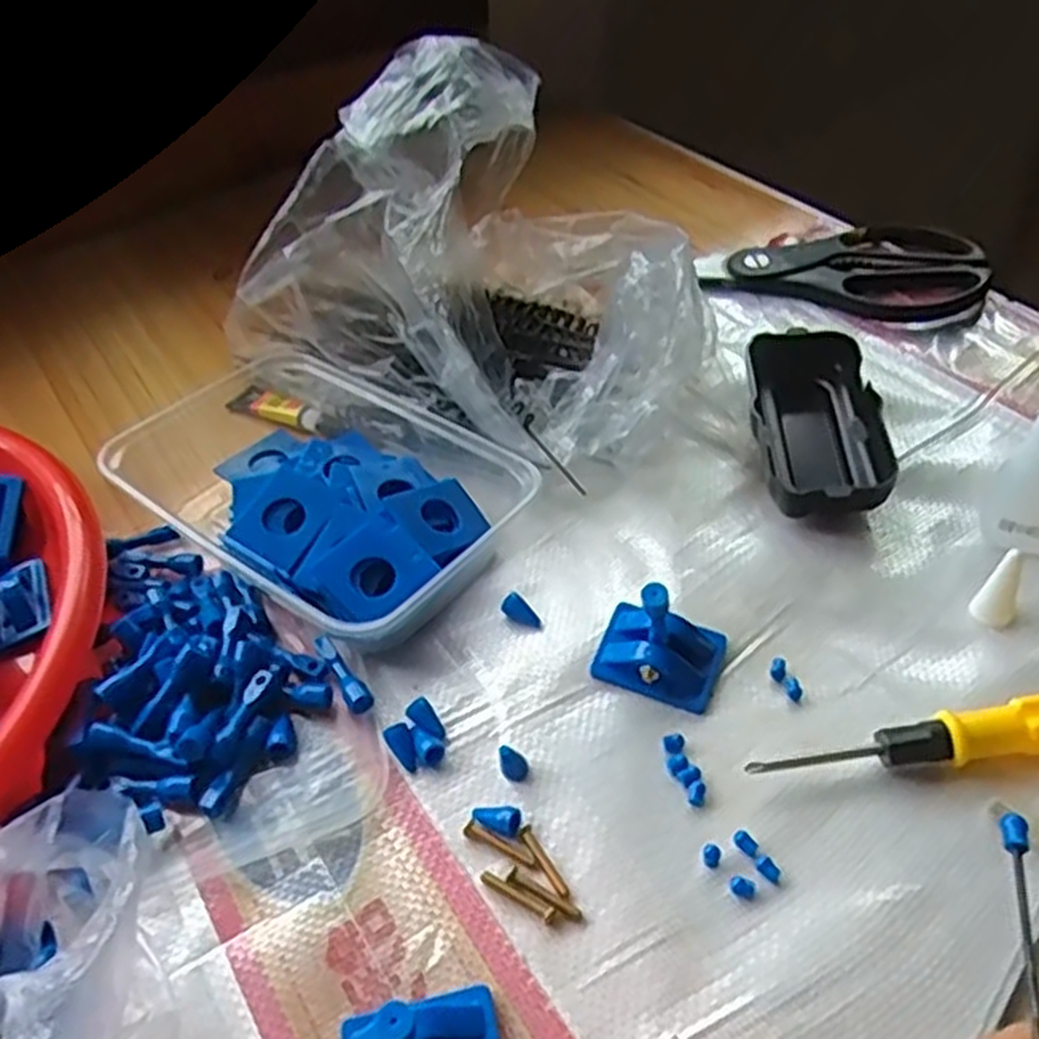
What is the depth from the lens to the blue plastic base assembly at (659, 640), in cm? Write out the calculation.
Edges: (608, 624), (723, 668)
Real span parallel to the image plane ≈ 4.5 cm
Span in the image = √((723 − 608)² + (668 − 624)²) = 123 px
Focal length ≈ 930 px
Depth = focal length × real span / span in the image = 930 × 4.5 / 123 = 34.0 cm
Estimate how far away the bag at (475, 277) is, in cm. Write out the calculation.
Edges: (281, 205), (712, 358)
Real span parallel to the image plane ≈ 21.7 cm
Span in the image = √((712 − 281)² + (358 − 205)²) = 457 px
Depth = focal length × real span / span in the image = 930 × 21.7 / 457 = 44.2 cm
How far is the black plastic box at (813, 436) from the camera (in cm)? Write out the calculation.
Edges: (821, 331), (823, 517)
Real span parallel to the image plane ≈ 8.3 cm
Span in the image = √((823 − 821)² + (517 − 331)²) = 186 px
Depth = focal length × real span / span in the image = 930 × 8.3 / 186 = 41.5 cm
